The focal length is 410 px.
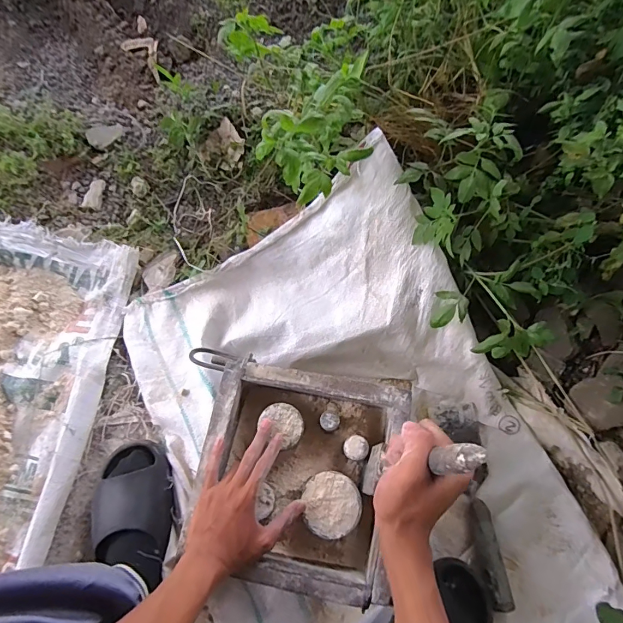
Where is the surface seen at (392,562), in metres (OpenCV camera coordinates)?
(0.062, 0.192, 0.316)

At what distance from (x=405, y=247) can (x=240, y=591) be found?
0.522m

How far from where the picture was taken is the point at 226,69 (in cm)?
88.5

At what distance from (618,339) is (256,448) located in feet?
1.877

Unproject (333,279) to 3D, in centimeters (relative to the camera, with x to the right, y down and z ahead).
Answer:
(3.3, -5.0, 63.8)

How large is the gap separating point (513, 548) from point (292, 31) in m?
1.074

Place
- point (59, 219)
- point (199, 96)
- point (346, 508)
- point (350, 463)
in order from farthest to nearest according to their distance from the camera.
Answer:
point (199, 96), point (59, 219), point (350, 463), point (346, 508)

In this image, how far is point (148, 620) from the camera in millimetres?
333

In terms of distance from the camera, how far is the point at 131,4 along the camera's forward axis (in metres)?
1.012

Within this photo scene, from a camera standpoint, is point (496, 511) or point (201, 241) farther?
point (201, 241)

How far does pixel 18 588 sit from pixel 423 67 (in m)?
0.798

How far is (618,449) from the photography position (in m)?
0.589

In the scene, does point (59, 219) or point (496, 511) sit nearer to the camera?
point (496, 511)

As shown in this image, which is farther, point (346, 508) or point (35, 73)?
point (35, 73)

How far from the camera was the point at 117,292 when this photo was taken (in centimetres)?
73.8

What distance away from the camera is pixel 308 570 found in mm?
477

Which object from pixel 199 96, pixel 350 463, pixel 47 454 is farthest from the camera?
pixel 199 96

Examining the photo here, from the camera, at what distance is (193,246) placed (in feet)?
2.370

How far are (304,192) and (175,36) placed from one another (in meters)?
0.765

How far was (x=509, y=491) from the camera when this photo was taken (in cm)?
60.6

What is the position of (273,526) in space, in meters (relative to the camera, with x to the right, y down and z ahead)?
(-0.043, 0.246, 0.472)

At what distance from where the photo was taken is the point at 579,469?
0.612m

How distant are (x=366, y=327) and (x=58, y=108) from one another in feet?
2.701
